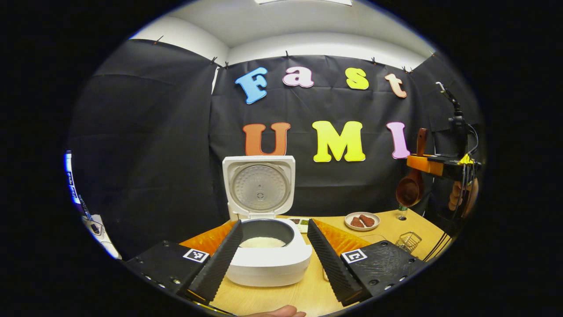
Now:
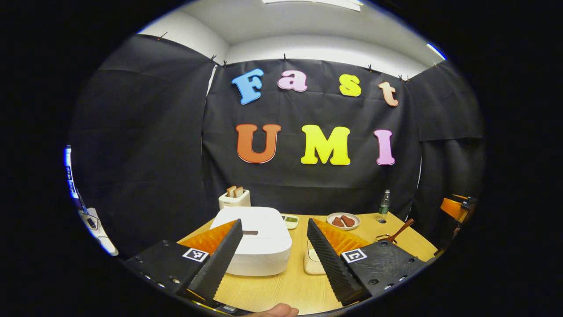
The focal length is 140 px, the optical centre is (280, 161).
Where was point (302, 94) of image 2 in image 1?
[310, 90]
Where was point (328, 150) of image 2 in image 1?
[341, 146]
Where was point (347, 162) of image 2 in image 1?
[362, 157]
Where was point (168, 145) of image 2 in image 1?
[173, 149]
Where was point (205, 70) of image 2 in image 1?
[207, 71]
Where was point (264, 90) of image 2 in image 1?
[269, 88]
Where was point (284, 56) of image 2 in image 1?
[286, 53]
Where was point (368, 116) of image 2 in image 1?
[379, 108]
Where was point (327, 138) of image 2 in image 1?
[339, 134]
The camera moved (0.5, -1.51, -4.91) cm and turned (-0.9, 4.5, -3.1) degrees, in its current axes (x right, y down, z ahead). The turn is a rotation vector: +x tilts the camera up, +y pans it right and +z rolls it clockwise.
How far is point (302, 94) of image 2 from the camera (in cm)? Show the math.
In image 1: (310, 90)
Lens distortion: too large to triangulate
Estimated depth ≈ 87.4 cm
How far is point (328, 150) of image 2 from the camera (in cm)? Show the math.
In image 1: (341, 146)
Lens distortion: small
Without the rotation = (341, 146) rotated by (0.9, -4.5, 3.1) degrees = (329, 147)
Parallax in y = 147 − 150 = -3 px, too small to triangulate
Estimated depth ≈ 87.5 cm
